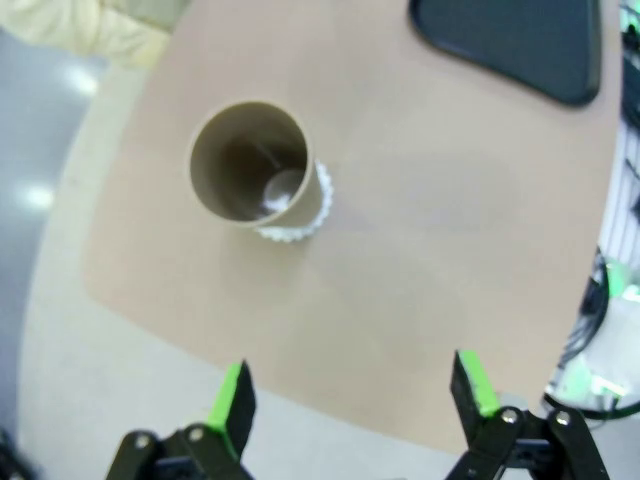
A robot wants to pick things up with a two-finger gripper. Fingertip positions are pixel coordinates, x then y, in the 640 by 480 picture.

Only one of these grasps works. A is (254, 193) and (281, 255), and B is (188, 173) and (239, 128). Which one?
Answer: A

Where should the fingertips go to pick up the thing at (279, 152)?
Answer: [[292, 193], [316, 207]]

